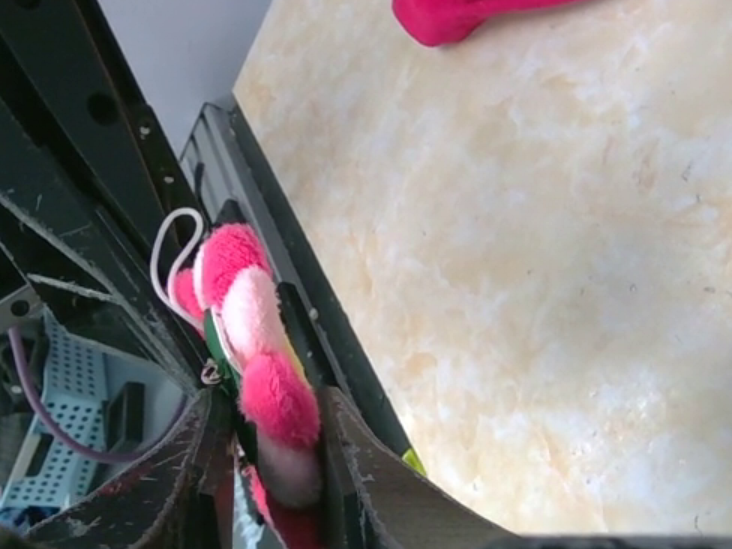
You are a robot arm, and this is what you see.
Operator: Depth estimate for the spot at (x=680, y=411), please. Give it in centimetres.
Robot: 23.5
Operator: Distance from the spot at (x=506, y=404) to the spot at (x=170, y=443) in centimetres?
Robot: 22.1
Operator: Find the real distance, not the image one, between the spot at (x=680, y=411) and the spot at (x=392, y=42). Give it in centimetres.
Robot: 31.5
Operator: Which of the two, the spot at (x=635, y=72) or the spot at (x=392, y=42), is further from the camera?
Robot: spot at (x=392, y=42)
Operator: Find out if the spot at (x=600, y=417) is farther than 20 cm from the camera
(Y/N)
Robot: Y
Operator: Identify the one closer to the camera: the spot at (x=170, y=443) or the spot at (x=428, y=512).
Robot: spot at (x=428, y=512)
